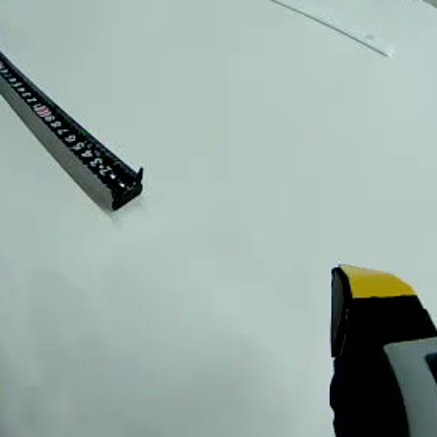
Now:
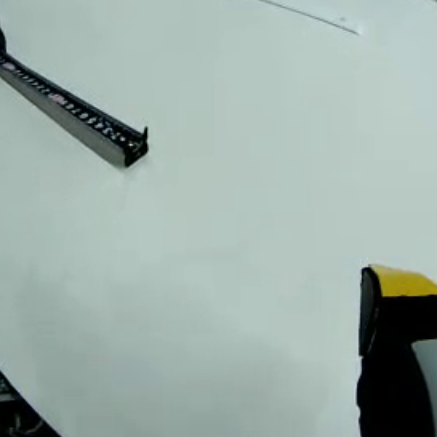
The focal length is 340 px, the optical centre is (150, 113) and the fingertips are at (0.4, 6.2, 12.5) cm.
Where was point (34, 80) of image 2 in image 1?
[21, 85]
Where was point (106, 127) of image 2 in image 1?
[95, 157]
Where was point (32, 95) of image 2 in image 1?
[17, 103]
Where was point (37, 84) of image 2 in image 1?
[24, 90]
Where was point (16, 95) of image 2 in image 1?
[1, 100]
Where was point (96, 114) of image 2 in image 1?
[85, 138]
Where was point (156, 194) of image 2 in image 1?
[146, 224]
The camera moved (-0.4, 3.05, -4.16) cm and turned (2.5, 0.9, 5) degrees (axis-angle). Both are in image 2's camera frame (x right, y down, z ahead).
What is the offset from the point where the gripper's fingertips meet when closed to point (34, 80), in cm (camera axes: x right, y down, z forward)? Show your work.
In image 1: (21, 85)
Lens distortion: small
Corrected for the turn = (21, 85) rotated by (-2.5, -0.9, -5) degrees = (14, 111)
Parallax in y = 111 - 80 = 31 px
Pixels from centre = 111 - 113 = -2 px
Depth = (focal length · move down - pixels from centre · move ahead) / parallax = (340 · 3.05 - (-2) · (-4.16)) / 31 = (1037 - 8.32) / 31 = 1028.68 / 31 = 33.2 cm
Right of the camera ≈ -11.9 cm
Down from the camera ≈ -3.3 cm
Offset = (right, down, depth) - fingertips = (-11.9, -3.3, 33.2) - (0.4, 6.2, 12.5) = (-12.3, -9.5, 20.7) cm
Is that point where the fingertips would close? no
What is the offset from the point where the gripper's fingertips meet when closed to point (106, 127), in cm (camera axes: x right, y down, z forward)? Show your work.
In image 1: (95, 157)
Lens distortion: small
Corrected for the turn = (95, 157) rotated by (-2.5, -0.9, -5) degrees = (94, 177)
Parallax in y = 177 - 127 = 50 px
Pixels from centre = 177 - 113 = 64 px
Depth = (focal length · move down - pixels from centre · move ahead) / parallax = (340 · 3.05 - 64 · (-4.16)) / 50 = (1037 - (-266.24)) / 50 = 1303.24 / 50 = 26.1 cm
Right of the camera = (x - centre x) · depth / focal length = (106 - 150) · 26.1 / 340 = -3.4 cm
Down from the camera = (y - centre y) · depth / focal length = (127 - 113) · 26.1 / 340 = 1.1 cm
Offset = (right, down, depth) - fingertips = (-3.4, 1.1, 26.1) - (0.4, 6.2, 12.5) = (-3.8, -5.1, 13.6) cm
Is that point where the fingertips would close? no
